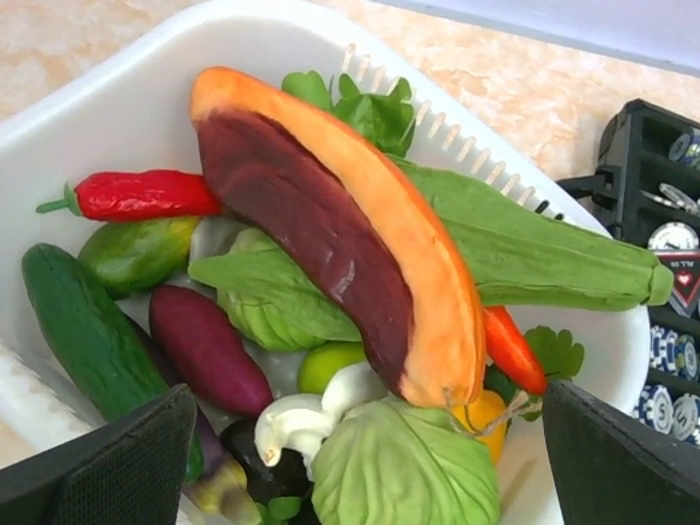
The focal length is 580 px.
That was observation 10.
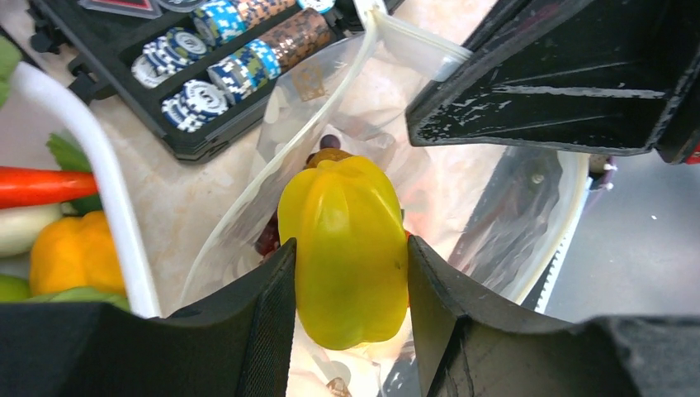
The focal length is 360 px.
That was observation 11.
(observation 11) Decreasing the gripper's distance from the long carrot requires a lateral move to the left.
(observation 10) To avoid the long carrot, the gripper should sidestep left.
